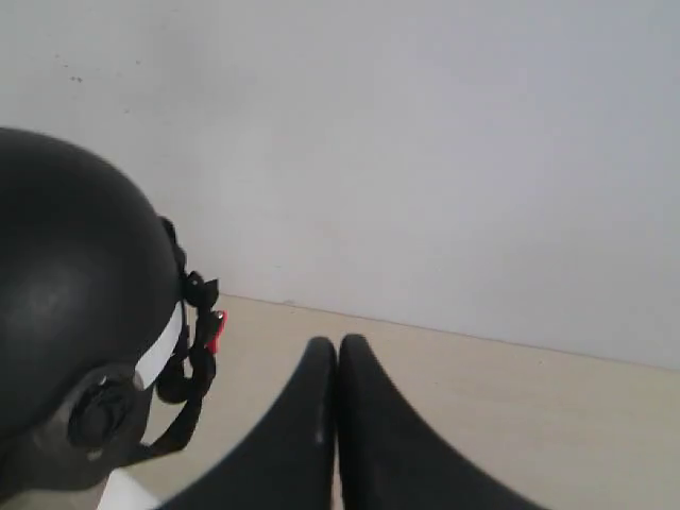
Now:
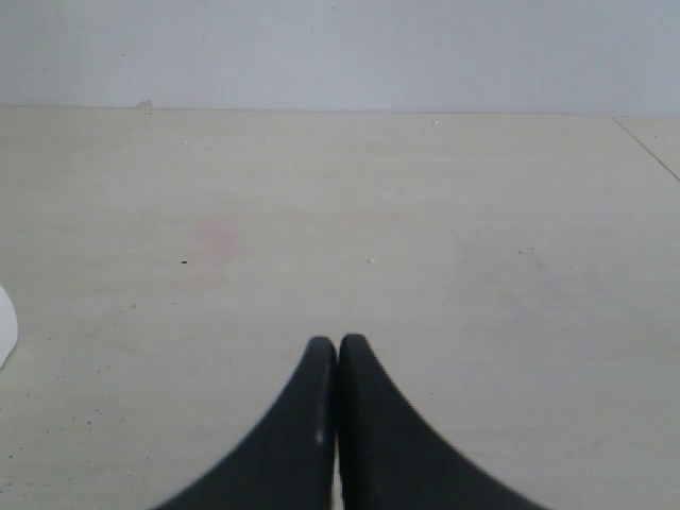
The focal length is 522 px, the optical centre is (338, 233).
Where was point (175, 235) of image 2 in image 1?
hidden
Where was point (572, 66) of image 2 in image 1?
[676, 335]
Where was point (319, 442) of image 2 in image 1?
on the gripper
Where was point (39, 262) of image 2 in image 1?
hidden
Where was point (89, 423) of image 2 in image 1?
out of view
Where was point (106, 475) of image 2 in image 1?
out of view
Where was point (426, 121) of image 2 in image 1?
[529, 361]
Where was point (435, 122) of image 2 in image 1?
[537, 363]
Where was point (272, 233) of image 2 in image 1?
hidden
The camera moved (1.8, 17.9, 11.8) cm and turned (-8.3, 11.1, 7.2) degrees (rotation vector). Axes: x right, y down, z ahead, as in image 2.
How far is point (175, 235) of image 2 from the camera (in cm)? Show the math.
In image 1: hidden, so can't triangulate
Estimated depth ≈ 43.5 cm
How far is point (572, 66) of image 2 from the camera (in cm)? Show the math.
In image 1: (676, 335)
Lens distortion: small
Corrected for the turn = (676, 335) rotated by (8.3, -11.1, -7.2) degrees = (549, 220)
Parallax in y = 220 - 66 = 154 px
Pixels from centre = 220 - 233 = -13 px
Depth = (focal length × move down - pixels from centre × move ahead) / parallax = (522 × 17.9 - (-13) × 11.8) / 154 = (9343.8 - (-153.4)) / 154 = 9497.2 / 154 = 61.7 cm
